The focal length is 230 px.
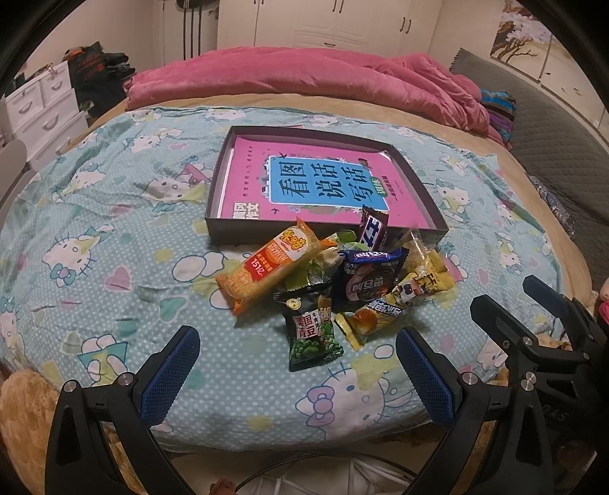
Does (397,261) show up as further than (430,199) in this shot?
No

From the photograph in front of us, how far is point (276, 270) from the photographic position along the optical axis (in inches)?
7.38

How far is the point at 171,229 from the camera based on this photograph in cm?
24.1

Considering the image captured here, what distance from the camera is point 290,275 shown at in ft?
0.687

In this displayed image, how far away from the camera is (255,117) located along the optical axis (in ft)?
1.424

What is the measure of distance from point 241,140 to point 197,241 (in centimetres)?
21.5

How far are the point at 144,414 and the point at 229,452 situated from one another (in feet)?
0.542

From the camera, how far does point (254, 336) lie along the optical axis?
19.5 centimetres

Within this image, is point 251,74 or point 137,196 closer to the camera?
point 137,196

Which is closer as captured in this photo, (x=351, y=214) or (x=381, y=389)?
(x=381, y=389)

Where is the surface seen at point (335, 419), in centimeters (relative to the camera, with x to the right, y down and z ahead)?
(3.1, 14.1, 17.4)

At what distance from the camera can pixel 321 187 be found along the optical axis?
0.316 metres

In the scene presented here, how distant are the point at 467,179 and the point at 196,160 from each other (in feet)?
1.893

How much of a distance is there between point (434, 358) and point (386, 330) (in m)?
0.146

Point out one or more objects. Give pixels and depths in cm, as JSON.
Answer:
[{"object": "green pea packet", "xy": [312, 335], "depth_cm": 18.0}, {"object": "pink book", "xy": [320, 187], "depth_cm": 31.6}, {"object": "orange packet", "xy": [267, 263], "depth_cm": 19.3}, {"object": "shallow dark tray", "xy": [225, 179], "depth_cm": 29.5}, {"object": "cartoon-print sheet", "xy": [114, 236], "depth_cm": 22.1}]

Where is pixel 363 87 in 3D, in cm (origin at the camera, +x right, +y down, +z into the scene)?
(20.9, -57.0, 59.6)

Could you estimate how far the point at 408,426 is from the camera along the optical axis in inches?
7.94

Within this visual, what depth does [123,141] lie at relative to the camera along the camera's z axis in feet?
1.088
